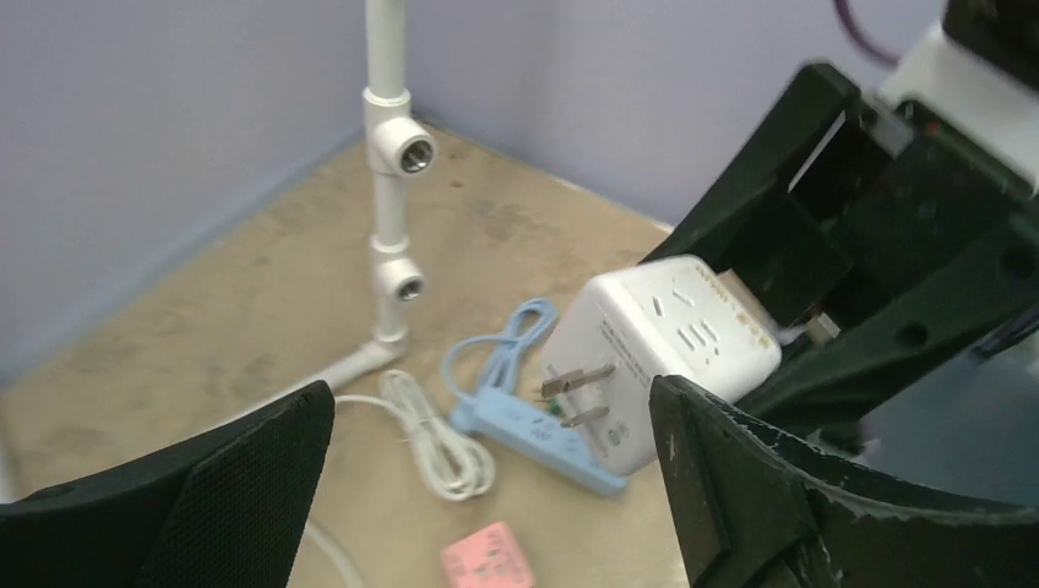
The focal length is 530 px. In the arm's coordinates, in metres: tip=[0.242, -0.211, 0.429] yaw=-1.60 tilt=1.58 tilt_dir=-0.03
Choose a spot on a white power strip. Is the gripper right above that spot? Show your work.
White power strip: pixel (654, 321)
Spot straight below the gripper: below the image
Gap right in the image: about 0.048 m
Gap up in the image: about 0.024 m
Image right, in the arm's axes = (cos(yaw), sin(yaw)) = (cos(-1.60), sin(-1.60)) = (-0.029, -1.000)
Image up, in the arm's axes = (-sin(yaw), cos(yaw)) = (1.000, -0.029)
Move = gap right * image right + gap up * image up = 0.048 * (-0.029, -1.000) + 0.024 * (1.000, -0.029) = (0.023, -0.049) m
Target = tip + move = (0.242, -0.211) + (0.023, -0.049) = (0.265, -0.260) m
Distance to move = sqrt(0.023^2 + (-0.049)^2) = 0.054 m
Lined up (within 0.02 m)? 0.054 >= 0.02, so no
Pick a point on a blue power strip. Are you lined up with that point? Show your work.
Blue power strip: pixel (495, 415)
Spot straight below the gripper: below the image
Gap right in the image: about 0.017 m
Gap up in the image: about 0.190 m
Image right, in the arm's axes = (cos(yaw), sin(yaw)) = (cos(-1.60), sin(-1.60)) = (-0.029, -1.000)
Image up, in the arm's axes = (-sin(yaw), cos(yaw)) = (1.000, -0.029)
Move = gap right * image right + gap up * image up = 0.017 * (-0.029, -1.000) + 0.190 * (1.000, -0.029) = (0.190, -0.023) m
Target = tip + move = (0.242, -0.211) + (0.190, -0.023) = (0.432, -0.234) m
Distance to move = sqrt(0.190^2 + (-0.023)^2) = 0.191 m
Lined up (within 0.02 m)? 0.191 >= 0.02, so no
